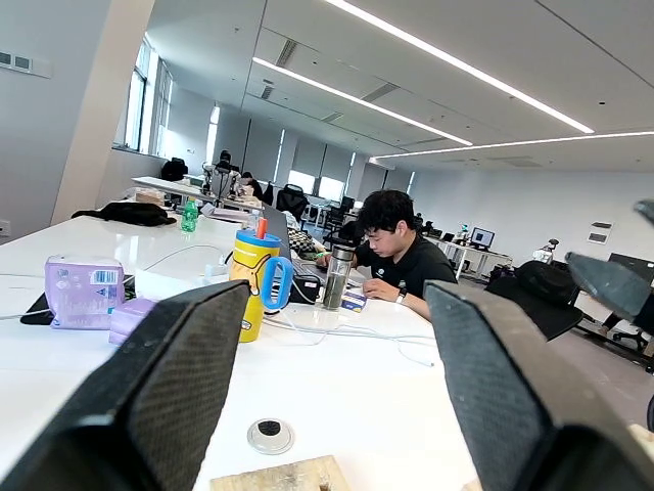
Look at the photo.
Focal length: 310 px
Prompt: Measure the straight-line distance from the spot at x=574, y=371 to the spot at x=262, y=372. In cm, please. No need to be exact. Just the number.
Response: 51

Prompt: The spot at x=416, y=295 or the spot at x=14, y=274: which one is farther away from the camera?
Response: spot at x=416, y=295

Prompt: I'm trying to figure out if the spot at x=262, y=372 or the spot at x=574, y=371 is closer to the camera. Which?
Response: spot at x=574, y=371

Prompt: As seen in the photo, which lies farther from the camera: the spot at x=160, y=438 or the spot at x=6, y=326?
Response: spot at x=6, y=326

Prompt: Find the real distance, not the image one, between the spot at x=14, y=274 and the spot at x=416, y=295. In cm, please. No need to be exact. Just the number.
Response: 110

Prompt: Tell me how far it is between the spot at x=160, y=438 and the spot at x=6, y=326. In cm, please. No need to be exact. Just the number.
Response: 62

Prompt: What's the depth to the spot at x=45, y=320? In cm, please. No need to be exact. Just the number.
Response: 50

